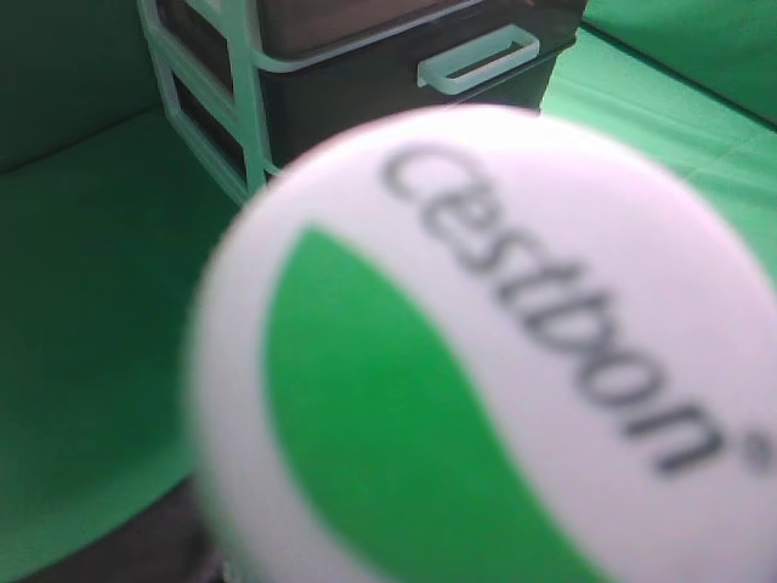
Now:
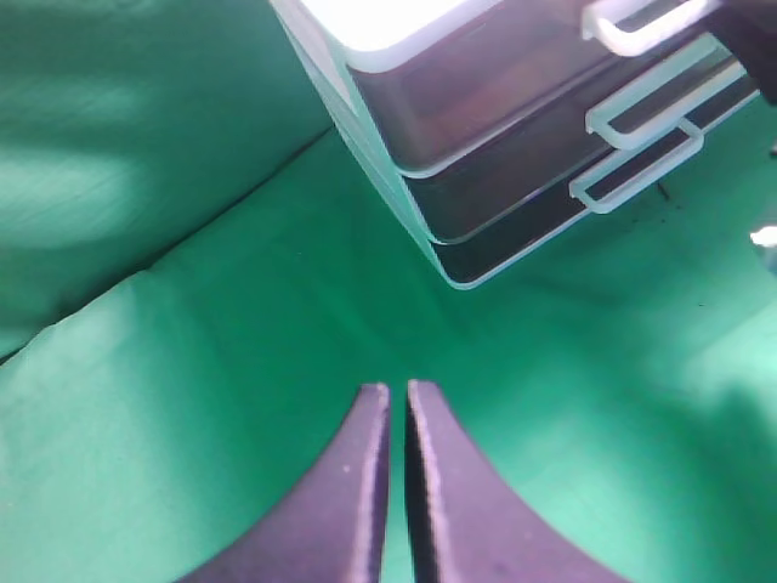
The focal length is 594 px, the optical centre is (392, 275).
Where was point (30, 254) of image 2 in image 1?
out of view
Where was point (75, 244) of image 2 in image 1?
out of view
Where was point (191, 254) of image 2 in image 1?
out of view
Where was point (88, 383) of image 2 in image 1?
out of view
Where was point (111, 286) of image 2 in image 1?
out of view
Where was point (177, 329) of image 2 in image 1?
out of view
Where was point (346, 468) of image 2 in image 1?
on the gripper
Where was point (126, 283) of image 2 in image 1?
out of view
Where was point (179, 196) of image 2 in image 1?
out of view
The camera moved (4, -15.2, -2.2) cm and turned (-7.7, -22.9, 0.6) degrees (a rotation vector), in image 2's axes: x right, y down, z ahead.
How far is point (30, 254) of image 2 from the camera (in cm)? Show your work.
In image 1: out of view, so can't triangulate
Estimated depth ≈ 49.2 cm
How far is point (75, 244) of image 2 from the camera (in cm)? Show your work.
In image 1: out of view, so can't triangulate
Estimated depth ≈ 51.5 cm
